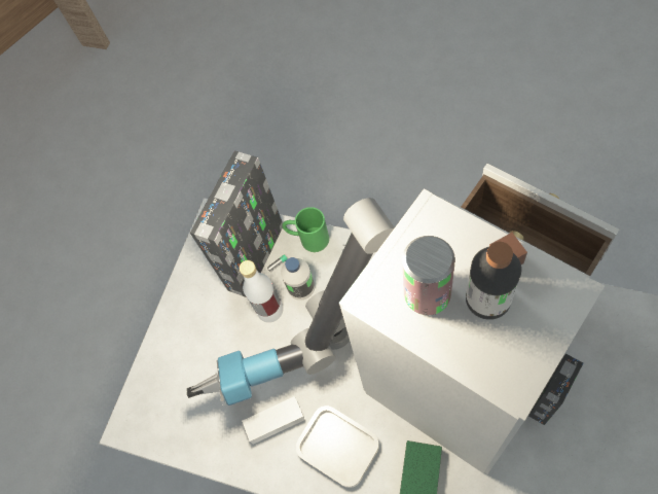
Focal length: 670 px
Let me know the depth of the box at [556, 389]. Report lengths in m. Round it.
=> around 1.2 m
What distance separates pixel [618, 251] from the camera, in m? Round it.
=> around 2.4 m
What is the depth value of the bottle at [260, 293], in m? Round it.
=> around 1.4 m
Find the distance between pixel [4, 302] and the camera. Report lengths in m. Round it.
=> around 2.6 m
